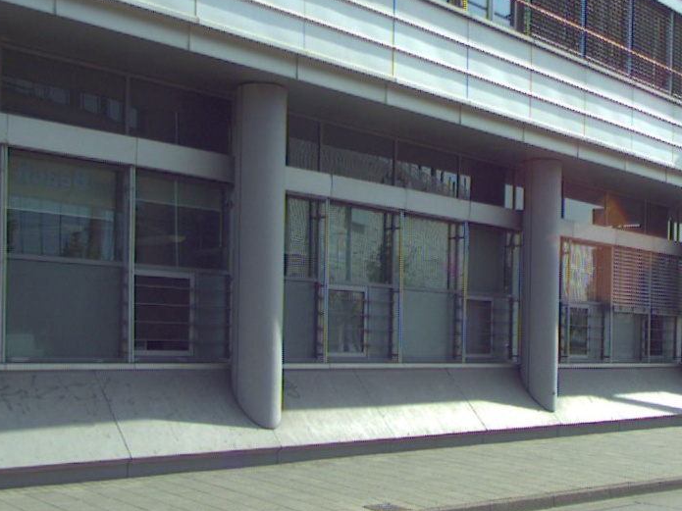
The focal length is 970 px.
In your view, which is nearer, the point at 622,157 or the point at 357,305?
the point at 357,305

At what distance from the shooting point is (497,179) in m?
16.1

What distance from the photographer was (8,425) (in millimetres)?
9295

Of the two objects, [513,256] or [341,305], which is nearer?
[341,305]

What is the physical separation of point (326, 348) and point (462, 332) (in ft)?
10.3

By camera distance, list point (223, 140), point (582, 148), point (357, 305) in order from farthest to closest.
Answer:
point (582, 148), point (357, 305), point (223, 140)

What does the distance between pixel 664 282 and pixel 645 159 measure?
3641 mm

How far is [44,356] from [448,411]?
5.86 metres

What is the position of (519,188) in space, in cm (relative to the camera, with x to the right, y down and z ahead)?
(298, -104, 1639)

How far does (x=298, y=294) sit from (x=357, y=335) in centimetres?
140

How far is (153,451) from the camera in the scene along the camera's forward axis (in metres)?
10.0

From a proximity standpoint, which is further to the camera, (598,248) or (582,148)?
(598,248)

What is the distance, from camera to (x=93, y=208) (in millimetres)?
11087

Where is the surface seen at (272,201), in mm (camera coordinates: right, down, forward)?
(-799, -595, 11508)

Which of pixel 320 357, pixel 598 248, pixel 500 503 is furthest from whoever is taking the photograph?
pixel 598 248

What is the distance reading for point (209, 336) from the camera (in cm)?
1184

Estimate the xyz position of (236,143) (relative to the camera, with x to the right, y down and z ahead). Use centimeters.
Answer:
(-122, -126, 1168)

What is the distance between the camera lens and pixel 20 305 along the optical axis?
33.5 ft

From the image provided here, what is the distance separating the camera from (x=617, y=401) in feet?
55.8

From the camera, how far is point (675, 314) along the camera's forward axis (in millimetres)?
20378

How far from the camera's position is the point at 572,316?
742 inches

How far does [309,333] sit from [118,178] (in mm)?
3291

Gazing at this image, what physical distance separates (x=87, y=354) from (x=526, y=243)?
25.9 feet
